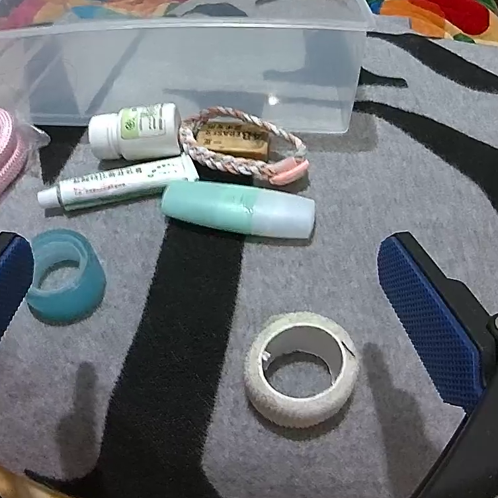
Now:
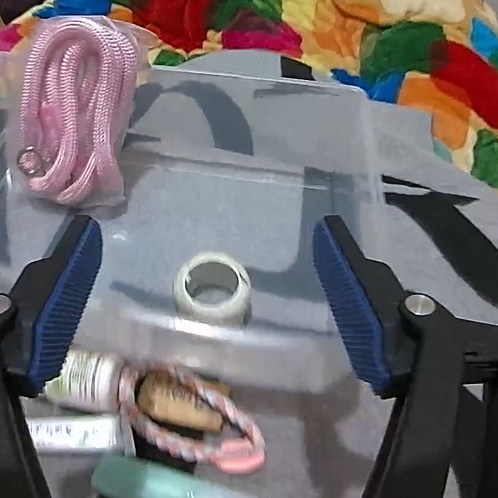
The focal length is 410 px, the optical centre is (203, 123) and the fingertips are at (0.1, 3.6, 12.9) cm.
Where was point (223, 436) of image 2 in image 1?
[271, 157]
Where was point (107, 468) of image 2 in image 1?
[174, 191]
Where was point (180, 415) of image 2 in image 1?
[232, 145]
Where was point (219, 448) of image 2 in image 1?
[269, 164]
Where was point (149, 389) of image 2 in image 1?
[204, 133]
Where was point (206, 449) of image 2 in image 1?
[258, 163]
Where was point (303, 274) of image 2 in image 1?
[312, 70]
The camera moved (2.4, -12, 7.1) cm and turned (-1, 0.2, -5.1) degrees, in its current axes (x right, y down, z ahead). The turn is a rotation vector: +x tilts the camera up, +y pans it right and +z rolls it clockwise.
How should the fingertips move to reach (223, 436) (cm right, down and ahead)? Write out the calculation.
Match in image 1: (271, 157)
Lens distortion: too large to triangulate
Depth ~ 14.6 cm
Right of the camera ~ 0.9 cm
Down from the camera ~ 14.3 cm
From the fingertips = (right, down, depth) - fingertips = (0.9, 14.3, 14.6) - (0.1, 3.6, 12.9) = (0.8, 10.7, 1.7) cm
Between the fingers? no
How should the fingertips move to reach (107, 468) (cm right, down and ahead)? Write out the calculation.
Match in image 1: (174, 191)
Lens distortion: too large to triangulate
Depth ~ 12.4 cm
Right of the camera ~ -4.1 cm
Down from the camera ~ 14.7 cm
From the fingertips = (right, down, depth) - fingertips = (-4.1, 14.7, 12.4) - (0.1, 3.6, 12.9) = (-4.2, 11.1, -0.5) cm
Between the fingers? no
